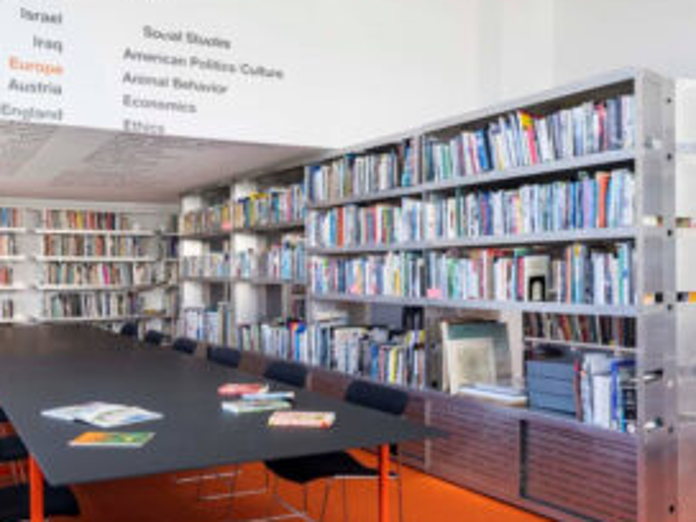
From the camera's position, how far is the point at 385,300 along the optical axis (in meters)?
5.81

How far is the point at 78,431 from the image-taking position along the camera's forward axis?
3.00 metres

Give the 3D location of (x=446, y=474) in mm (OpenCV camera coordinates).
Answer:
(638, 1383, 5049)

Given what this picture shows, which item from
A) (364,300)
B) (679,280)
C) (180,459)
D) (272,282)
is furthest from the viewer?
(272,282)

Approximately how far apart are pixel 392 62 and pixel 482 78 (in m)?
0.88

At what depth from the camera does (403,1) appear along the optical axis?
668cm

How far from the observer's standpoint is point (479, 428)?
15.7ft

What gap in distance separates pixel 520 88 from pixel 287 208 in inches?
93.6

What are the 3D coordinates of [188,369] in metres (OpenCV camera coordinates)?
(-0.97, 0.66, 4.72)

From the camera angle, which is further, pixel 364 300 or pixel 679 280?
pixel 364 300

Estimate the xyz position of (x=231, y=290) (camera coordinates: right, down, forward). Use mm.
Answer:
(-1313, 334, 8813)

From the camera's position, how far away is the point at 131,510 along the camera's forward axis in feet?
14.5

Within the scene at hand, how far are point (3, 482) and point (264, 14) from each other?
3881 millimetres

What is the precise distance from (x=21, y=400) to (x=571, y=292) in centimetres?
291

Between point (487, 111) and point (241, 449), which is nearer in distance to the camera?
point (241, 449)

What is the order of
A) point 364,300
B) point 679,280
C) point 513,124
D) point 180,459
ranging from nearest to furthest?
point 180,459, point 679,280, point 513,124, point 364,300

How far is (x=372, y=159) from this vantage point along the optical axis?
602 centimetres

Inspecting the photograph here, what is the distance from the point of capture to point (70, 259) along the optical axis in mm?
10743

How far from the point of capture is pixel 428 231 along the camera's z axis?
540 cm

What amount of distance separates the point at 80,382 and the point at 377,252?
260 centimetres

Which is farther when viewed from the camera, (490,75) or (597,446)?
(490,75)

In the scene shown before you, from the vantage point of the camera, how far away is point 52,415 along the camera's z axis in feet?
10.7

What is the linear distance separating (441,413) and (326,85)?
9.31 feet
